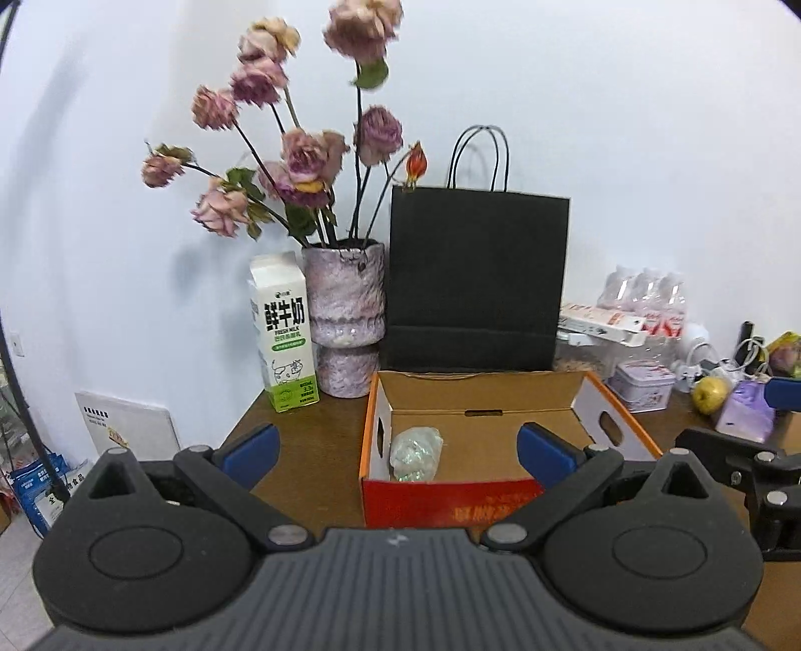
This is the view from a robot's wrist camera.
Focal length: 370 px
Input: Nearer to camera: the open cardboard box, or the black paper bag?
Output: The open cardboard box
Input: Check whether the width of the black paper bag is under 0.63 metres. Answer yes or no.
Output: Yes
Input: Which would the camera see as farther away: the yellow-green fruit or the pale green crumpled wrap?
Output: The yellow-green fruit
Input: Depth of the milk carton from the viewer? (in m)
Output: 0.519 metres
